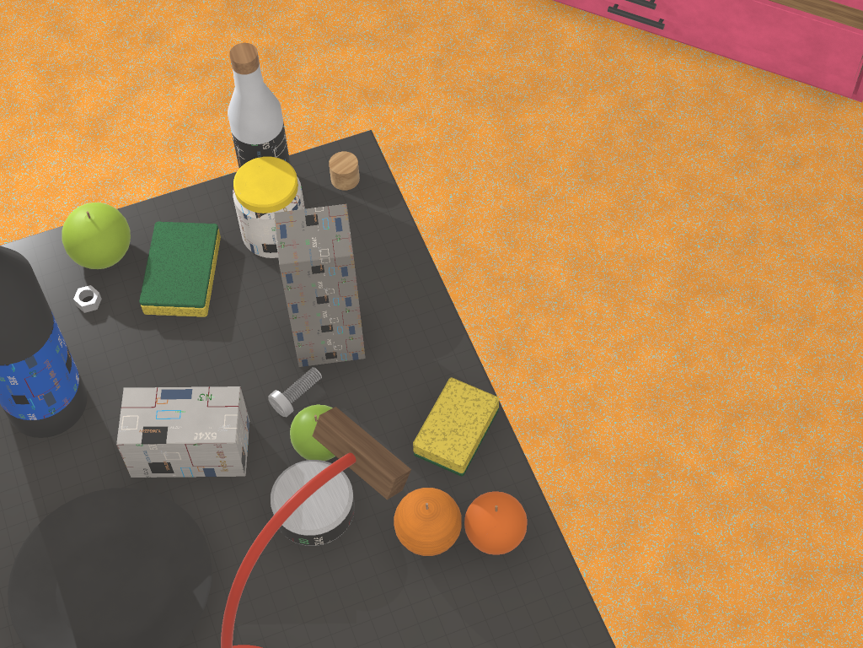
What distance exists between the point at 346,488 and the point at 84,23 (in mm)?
1639

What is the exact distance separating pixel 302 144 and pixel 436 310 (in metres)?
1.080

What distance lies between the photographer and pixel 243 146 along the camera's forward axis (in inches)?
64.51

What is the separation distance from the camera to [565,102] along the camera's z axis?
269.1cm

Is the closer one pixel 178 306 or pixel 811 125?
pixel 178 306

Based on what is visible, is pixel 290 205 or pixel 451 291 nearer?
pixel 290 205

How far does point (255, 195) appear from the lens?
160.9 cm

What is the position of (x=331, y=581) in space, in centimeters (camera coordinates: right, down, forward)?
(-10.1, 26.1, 147.4)

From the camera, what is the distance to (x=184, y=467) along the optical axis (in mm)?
1519

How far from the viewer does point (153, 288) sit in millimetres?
1638

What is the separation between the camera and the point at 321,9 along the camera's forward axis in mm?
2828

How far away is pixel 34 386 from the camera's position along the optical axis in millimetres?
1482

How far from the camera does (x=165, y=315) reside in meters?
1.646

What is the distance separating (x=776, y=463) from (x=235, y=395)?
1.094 metres

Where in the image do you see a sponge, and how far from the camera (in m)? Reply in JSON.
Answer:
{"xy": [180, 269], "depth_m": 1.651}

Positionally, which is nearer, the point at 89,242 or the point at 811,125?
the point at 89,242

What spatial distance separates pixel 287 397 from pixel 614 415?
0.899 metres

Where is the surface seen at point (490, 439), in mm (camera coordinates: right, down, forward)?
(63, 123, 1557)

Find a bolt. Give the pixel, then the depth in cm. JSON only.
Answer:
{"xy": [293, 392], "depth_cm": 156.7}
